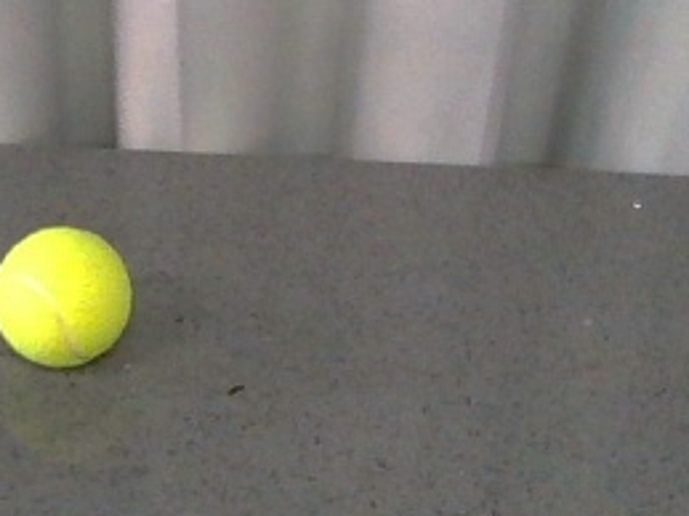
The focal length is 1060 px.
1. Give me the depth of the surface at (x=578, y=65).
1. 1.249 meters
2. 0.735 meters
2
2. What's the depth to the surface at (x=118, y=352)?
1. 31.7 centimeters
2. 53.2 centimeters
2
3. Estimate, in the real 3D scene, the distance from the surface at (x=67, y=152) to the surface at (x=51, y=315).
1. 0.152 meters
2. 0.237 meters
2
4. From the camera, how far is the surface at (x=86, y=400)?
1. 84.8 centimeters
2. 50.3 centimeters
2
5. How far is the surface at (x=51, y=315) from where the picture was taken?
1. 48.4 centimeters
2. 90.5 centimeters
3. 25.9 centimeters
1
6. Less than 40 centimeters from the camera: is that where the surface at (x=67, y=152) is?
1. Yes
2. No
2
